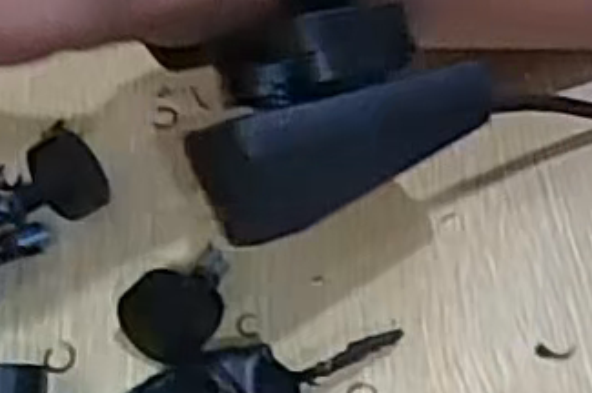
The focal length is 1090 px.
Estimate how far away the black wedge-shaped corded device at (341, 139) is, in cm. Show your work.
Opposite edges: (217, 222), (485, 68)
Physical size ≈ 7.1 cm
Apparent size = √((485 - 217)² + (222 - 68)²) = 309 px
Depth = focal length · physical size / apparent size = 1090 · 7.1 / 309 = 25.0 cm
